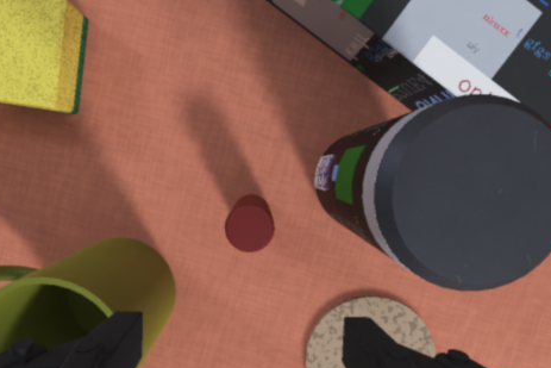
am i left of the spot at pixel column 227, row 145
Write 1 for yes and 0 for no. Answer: 0
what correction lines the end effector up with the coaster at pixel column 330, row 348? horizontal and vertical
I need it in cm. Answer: 5.9 cm to the right / 7.4 cm down
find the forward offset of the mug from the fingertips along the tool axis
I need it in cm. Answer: 11.6 cm
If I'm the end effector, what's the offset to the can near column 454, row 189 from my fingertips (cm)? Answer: 6.8 cm to the right / 4.7 cm up / 0.2 cm forward
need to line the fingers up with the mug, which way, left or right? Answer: left
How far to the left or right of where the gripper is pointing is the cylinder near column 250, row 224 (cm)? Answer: 0.3 cm to the right
